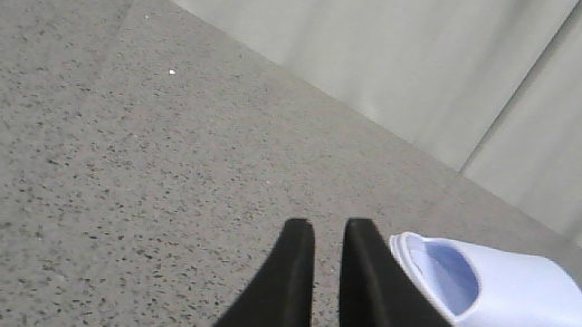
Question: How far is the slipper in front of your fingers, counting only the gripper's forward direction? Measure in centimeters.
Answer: The along-axis distance from the fingertips to the slipper works out to 15.5 cm.

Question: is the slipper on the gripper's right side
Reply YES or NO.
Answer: YES

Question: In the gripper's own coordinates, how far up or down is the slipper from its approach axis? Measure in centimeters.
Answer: To line the gripper up with the slipper in its own frame, it must move 14.6 cm down.

